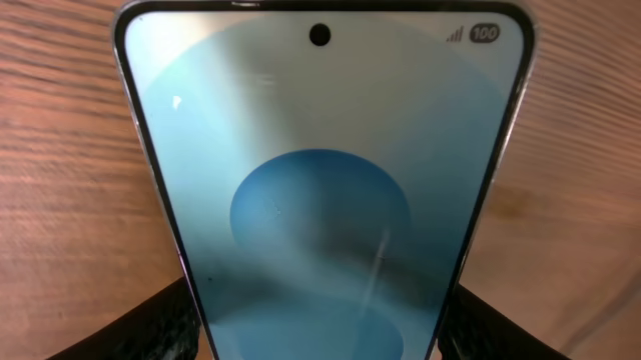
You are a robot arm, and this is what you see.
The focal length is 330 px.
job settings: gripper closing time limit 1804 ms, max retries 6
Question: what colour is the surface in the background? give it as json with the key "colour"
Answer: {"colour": "brown"}

Question: Estimate how far from the lens the surface at (295, 293) is. (Unit: inches) Round it.
Answer: The surface at (295, 293) lies at roughly 3 in from the camera.

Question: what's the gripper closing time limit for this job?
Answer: 1804 ms

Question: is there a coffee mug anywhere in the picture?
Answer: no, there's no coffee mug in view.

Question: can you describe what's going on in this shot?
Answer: a smartphone with its screen on is seen close up, showing a pale blue wallpaper with darker blue rounded shapes. dark gripper-like parts come in from the lower left and right on either side of it. behind it is a brown wood-grain surface.

